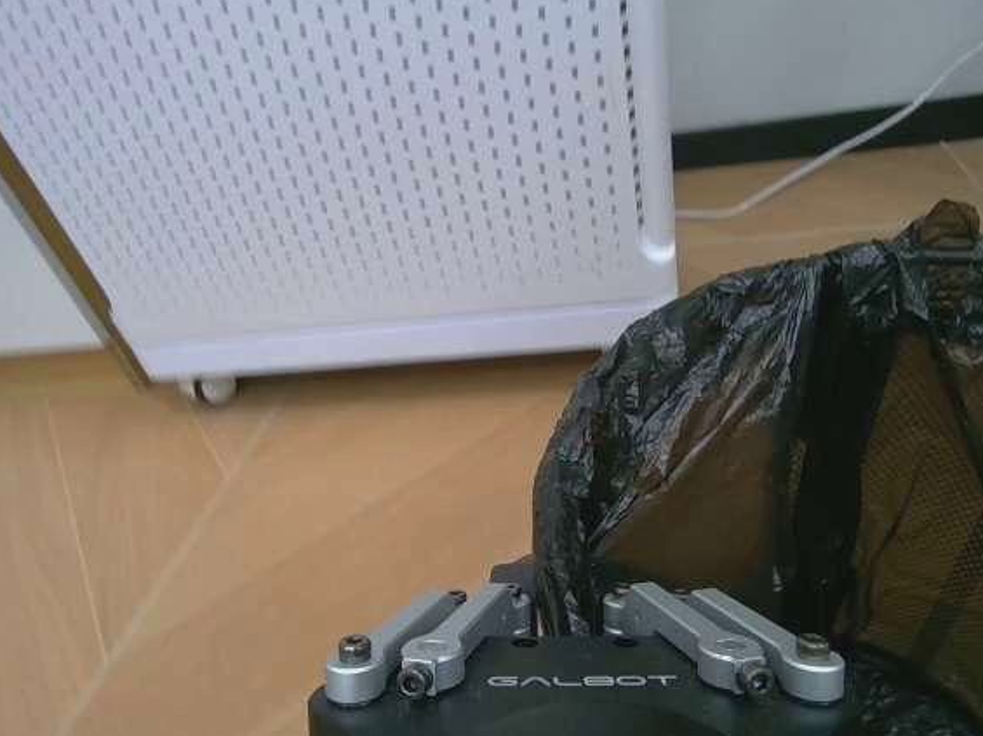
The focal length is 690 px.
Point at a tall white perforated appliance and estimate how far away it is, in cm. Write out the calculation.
Position in the image: (303, 180)
Edges: (37, 186), (670, 186)
Apparent size = 670 − 37 = 633 px
Actual size ≈ 57.8 cm
Distance = focal length × actual size ÷ apparent size = 690 × 57.8 ÷ 633 = 63.0 cm
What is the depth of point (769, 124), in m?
0.985
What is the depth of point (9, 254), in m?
0.736
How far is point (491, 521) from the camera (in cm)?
57.1
